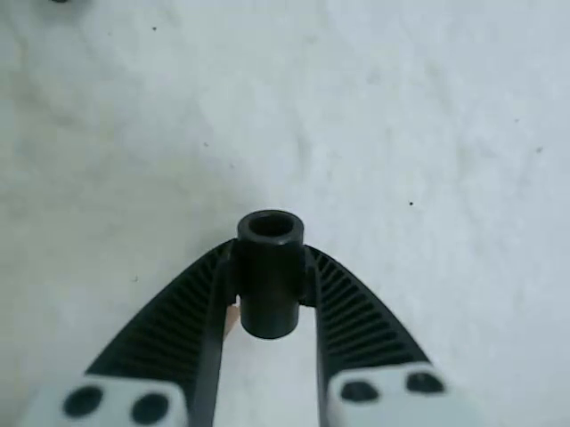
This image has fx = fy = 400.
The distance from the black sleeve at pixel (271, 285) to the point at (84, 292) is 8.0 centimetres.
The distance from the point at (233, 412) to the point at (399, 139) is 12.5 centimetres.
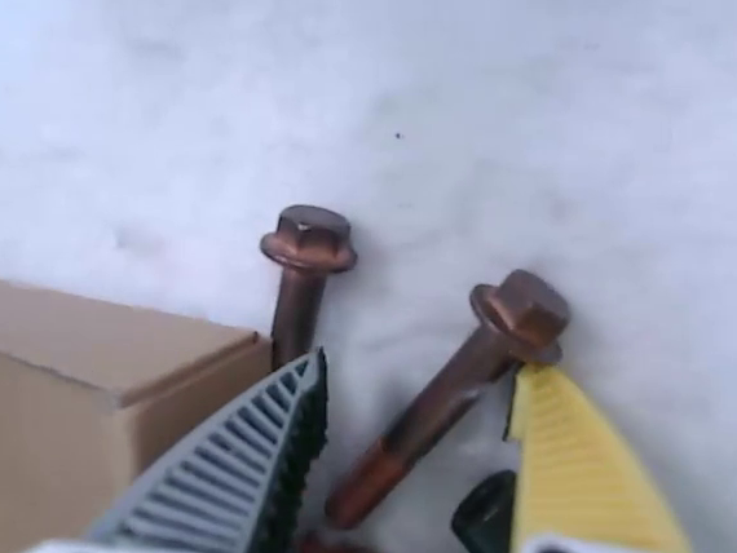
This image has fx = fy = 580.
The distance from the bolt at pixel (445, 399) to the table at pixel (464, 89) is 6.3 centimetres.
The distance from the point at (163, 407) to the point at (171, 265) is 4.0 centimetres.
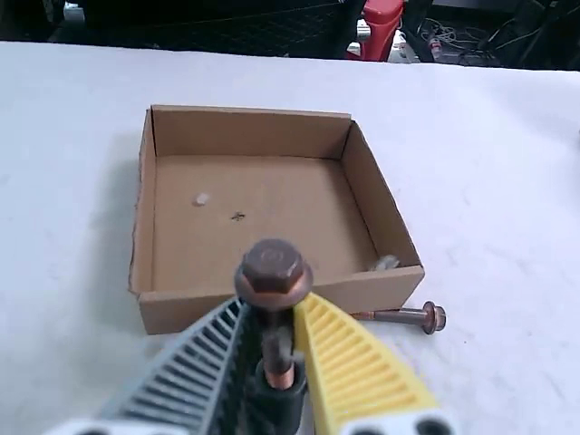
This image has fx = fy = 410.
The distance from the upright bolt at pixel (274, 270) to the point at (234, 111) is 19.9 centimetres.
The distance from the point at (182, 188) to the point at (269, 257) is 18.1 centimetres.
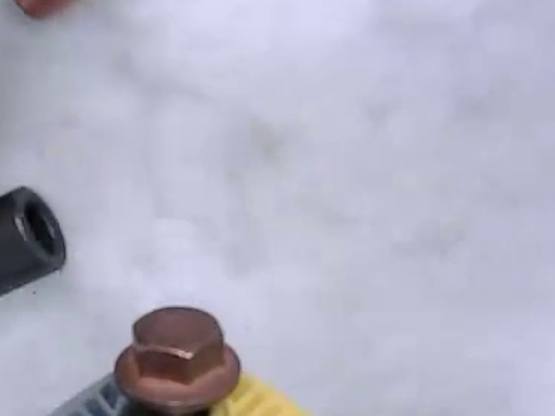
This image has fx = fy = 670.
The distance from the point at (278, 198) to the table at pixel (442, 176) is 3.0 centimetres.
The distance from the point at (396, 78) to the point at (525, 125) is 2.5 centimetres.
